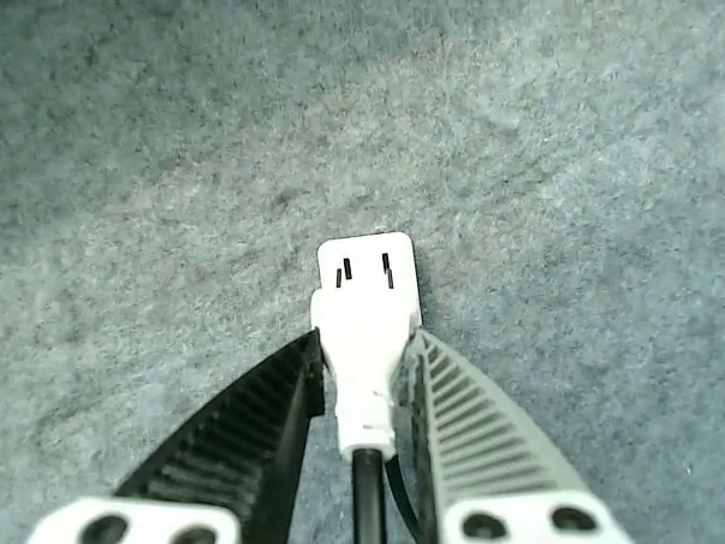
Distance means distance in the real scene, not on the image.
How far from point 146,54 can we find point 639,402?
0.211m

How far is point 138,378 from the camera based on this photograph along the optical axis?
7.22 inches

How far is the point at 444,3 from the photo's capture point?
186 mm

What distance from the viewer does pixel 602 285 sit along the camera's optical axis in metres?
0.196

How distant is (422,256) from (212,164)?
78mm

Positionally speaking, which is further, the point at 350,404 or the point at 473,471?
the point at 350,404

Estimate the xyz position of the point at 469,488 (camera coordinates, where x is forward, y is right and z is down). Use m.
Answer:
(0.083, 0.016, 0.033)

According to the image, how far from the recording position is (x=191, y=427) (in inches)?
3.71

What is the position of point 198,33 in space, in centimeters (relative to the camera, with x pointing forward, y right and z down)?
(17.9, -5.4, -7.8)

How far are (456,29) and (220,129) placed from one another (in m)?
0.087

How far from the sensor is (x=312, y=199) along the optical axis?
185mm

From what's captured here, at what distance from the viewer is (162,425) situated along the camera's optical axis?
0.185 m

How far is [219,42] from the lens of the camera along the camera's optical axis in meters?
0.180

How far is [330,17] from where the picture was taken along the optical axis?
18.3 cm

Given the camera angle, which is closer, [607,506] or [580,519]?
[580,519]

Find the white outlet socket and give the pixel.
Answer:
[367,283]

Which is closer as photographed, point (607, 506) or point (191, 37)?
point (191, 37)

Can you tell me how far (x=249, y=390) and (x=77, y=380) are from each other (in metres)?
0.104
